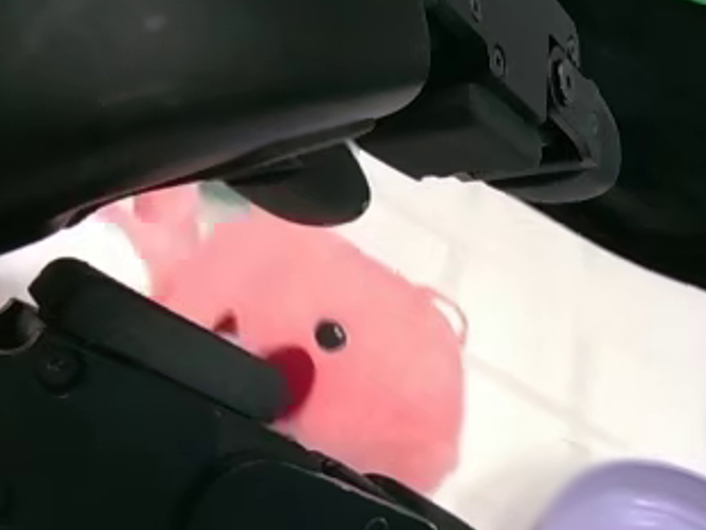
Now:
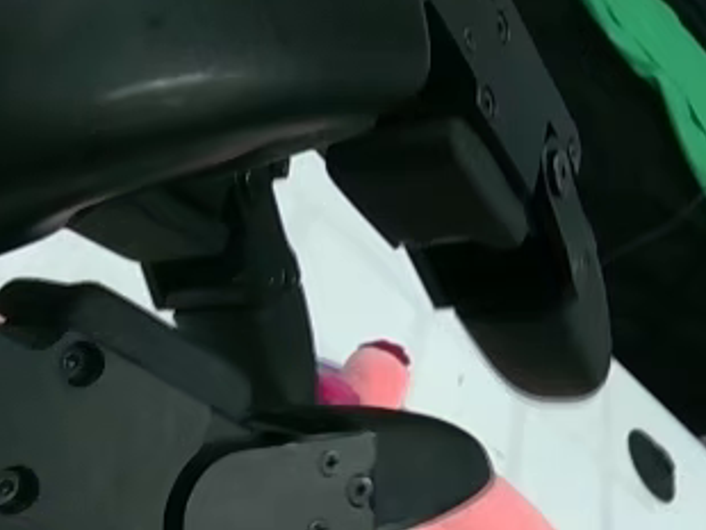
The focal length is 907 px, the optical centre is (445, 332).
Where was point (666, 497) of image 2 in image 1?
out of view
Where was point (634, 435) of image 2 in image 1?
out of view
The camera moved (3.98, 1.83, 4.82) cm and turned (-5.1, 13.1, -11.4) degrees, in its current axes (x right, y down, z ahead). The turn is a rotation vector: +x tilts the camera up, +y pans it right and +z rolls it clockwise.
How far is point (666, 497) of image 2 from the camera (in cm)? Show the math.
In image 1: out of view, so can't triangulate
Estimated depth ≈ 67.0 cm
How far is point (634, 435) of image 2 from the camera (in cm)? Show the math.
In image 1: out of view, so can't triangulate
Estimated depth ≈ 67.8 cm
